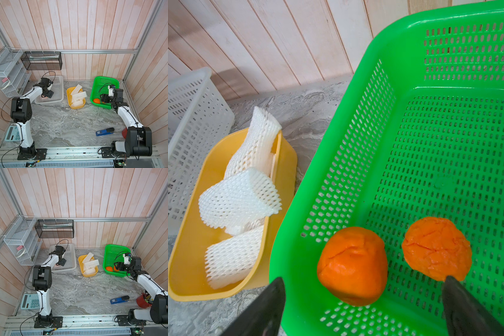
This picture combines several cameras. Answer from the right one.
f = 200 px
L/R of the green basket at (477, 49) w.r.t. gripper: Right.
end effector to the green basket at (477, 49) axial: 24cm.
